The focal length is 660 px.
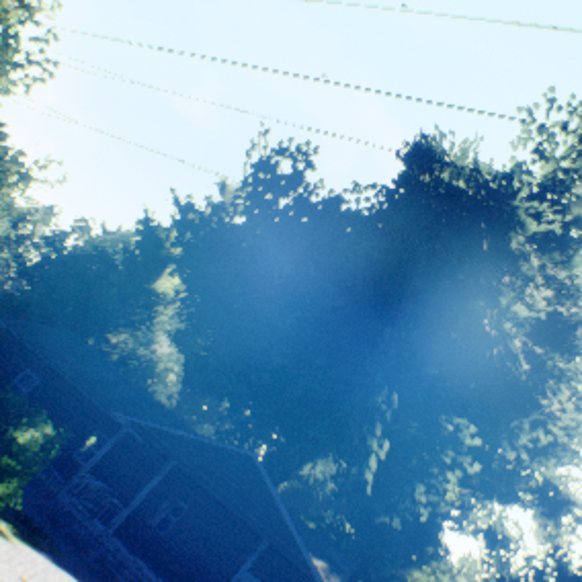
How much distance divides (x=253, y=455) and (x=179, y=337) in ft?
177

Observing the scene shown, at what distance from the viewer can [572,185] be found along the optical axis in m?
30.6

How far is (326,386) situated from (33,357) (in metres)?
14.9

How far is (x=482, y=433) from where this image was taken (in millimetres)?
40017

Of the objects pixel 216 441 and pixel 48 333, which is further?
pixel 48 333

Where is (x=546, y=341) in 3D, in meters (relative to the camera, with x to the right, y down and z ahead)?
(15.23, 3.01, 37.05)

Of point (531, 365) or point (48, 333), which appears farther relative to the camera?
point (48, 333)

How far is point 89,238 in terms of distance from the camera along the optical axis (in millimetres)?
76997

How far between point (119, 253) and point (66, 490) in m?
45.5

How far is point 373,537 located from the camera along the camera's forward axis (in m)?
38.3

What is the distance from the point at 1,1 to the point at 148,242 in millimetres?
22660

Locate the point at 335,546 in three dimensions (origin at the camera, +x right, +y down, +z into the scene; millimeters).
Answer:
(2792, 14924, 38449)

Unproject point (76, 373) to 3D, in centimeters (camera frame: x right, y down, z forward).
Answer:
(-1029, 413, 3469)

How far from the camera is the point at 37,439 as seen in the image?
18.9 m

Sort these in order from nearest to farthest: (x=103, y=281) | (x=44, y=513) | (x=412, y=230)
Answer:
(x=44, y=513), (x=412, y=230), (x=103, y=281)

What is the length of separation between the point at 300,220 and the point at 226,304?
9181 mm

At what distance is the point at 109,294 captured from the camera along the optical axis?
5085 centimetres

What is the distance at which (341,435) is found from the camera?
31.7 metres

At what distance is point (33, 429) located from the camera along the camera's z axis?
1890cm

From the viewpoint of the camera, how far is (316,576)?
24784mm

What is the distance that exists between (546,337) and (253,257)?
61.4 ft

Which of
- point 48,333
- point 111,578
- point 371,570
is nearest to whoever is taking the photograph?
point 111,578

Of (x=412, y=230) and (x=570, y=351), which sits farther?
(x=570, y=351)
